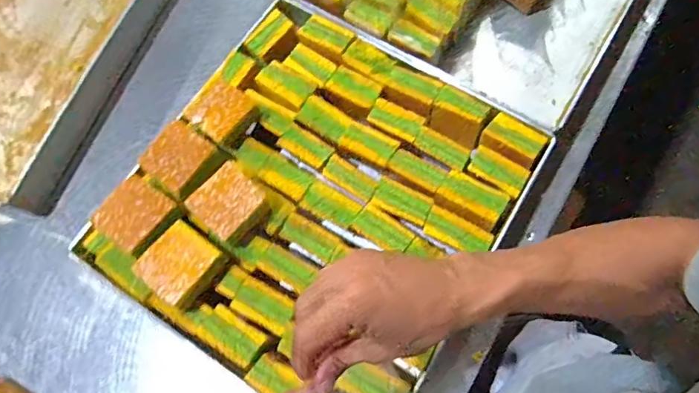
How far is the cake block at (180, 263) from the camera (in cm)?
55.1
